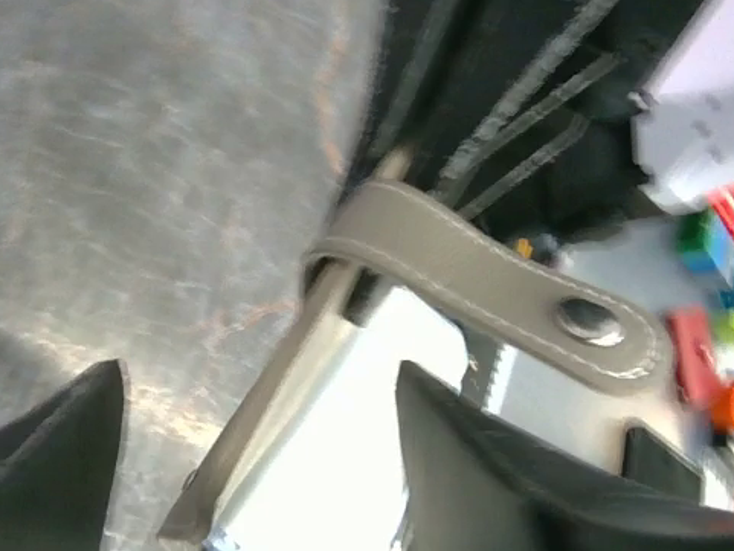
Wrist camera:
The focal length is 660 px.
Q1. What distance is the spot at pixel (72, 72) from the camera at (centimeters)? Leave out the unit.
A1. 34.4

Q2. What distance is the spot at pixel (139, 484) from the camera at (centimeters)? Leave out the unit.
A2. 33.9

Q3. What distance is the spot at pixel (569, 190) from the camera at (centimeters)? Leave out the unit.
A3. 49.9

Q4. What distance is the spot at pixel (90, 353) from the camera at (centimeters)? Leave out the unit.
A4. 33.0

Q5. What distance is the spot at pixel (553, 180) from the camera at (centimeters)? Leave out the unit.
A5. 51.1

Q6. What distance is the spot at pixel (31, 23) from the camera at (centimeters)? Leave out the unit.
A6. 33.1

